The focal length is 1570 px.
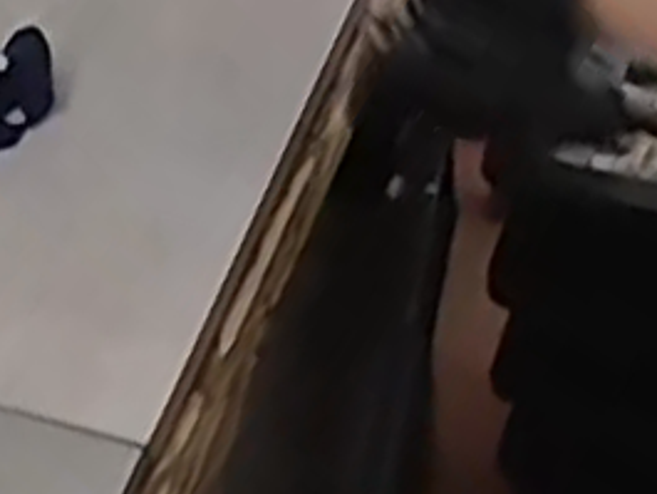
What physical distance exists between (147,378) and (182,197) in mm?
59

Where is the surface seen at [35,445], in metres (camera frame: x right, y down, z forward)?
(-0.071, 0.048, 0.379)

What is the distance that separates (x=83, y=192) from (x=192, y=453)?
0.280 ft

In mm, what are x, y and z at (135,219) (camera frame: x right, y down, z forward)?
(-52, -7, 420)

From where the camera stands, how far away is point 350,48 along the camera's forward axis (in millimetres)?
435

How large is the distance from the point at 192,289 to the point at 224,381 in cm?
2.5

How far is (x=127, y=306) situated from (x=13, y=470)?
0.052 meters

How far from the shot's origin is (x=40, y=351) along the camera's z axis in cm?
39.5

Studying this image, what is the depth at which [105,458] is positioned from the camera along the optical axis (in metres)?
0.375

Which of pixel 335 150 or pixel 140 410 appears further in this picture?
pixel 335 150

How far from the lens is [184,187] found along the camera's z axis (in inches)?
16.80

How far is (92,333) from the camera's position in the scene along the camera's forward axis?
1.301 ft

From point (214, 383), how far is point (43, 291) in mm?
52

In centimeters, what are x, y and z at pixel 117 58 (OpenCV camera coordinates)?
(-6.3, -5.6, 46.2)

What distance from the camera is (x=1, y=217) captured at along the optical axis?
422 mm

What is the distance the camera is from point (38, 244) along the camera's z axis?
41.6cm

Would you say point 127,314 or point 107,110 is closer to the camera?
point 127,314

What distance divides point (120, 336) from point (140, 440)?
0.031 metres

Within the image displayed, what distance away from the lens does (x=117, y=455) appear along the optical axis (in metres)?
0.375

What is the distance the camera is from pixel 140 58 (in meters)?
0.463
